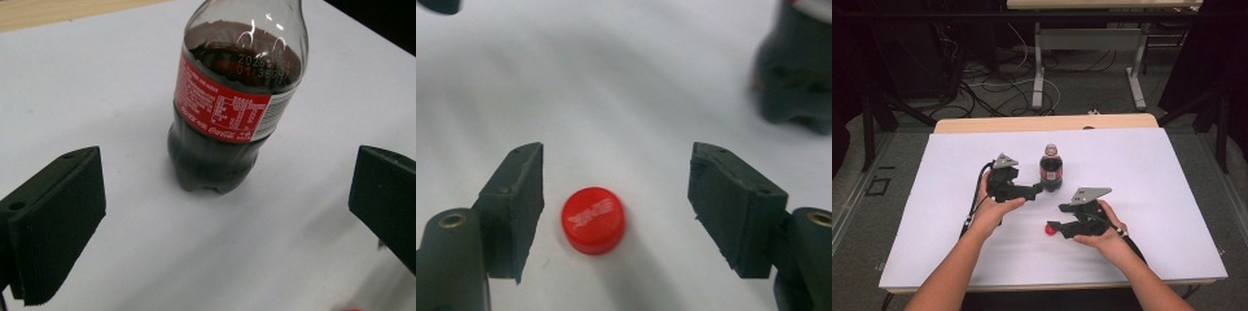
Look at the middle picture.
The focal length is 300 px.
Prompt: how wide the red cap at (593, 220) is?
Response: 29 millimetres

Prompt: Give me the range from the camera to the red cap at (593, 220).
Response: 133 millimetres

